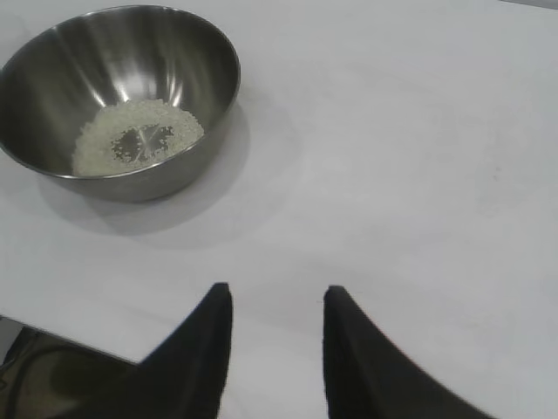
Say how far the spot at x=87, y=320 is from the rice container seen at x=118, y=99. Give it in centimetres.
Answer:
22.5 cm
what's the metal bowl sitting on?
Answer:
a white tabletop
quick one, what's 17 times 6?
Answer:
17 times 6 is 102.
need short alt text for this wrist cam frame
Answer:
Metal bowl of white grains on a white table, with dark gripper fingers in front
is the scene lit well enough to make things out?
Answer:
Yes, the light is bright and fairly even, with soft shadows.
